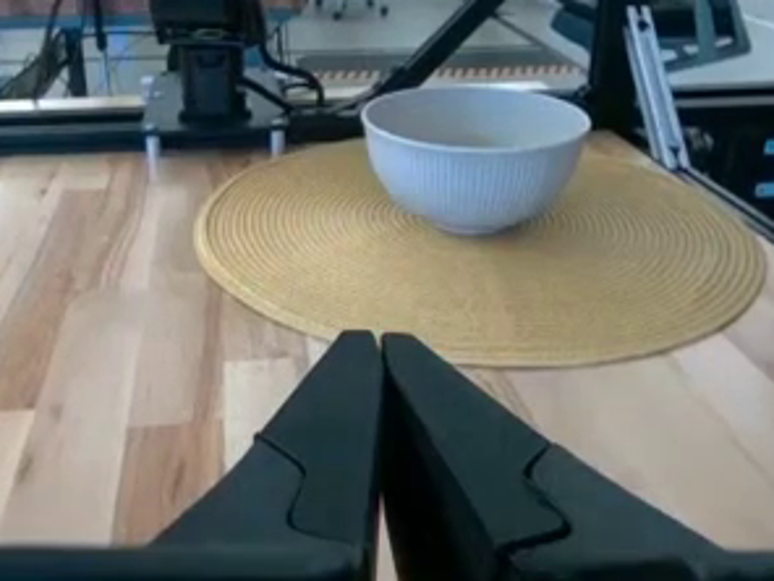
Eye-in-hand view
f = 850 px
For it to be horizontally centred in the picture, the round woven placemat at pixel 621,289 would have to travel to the left.
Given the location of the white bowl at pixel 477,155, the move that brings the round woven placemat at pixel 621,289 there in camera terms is 85 mm left, 80 mm up and 7 mm forward.
